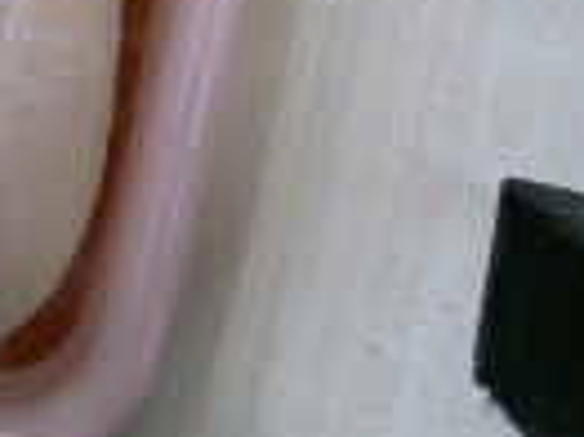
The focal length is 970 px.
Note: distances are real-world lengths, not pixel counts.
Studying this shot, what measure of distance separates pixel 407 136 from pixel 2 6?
0.071 m

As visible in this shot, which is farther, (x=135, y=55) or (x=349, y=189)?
(x=349, y=189)

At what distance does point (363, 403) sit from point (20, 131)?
0.075 meters

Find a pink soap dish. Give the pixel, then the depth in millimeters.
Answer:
(216, 51), 115 millimeters

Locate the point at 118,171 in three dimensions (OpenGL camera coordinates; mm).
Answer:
(-21, 6, -117)

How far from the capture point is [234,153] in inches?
5.78

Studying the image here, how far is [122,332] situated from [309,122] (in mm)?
50

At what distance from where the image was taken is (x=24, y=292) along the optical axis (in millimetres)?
108

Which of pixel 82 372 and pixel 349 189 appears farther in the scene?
pixel 349 189

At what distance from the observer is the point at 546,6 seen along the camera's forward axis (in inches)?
6.03

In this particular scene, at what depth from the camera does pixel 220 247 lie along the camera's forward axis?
0.147 metres

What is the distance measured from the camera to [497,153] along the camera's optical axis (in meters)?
0.154

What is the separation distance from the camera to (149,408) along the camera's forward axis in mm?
147

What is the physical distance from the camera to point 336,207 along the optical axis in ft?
0.492

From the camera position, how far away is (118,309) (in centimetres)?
11.4

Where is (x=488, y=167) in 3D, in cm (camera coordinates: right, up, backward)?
(2.8, 0.8, -15.4)
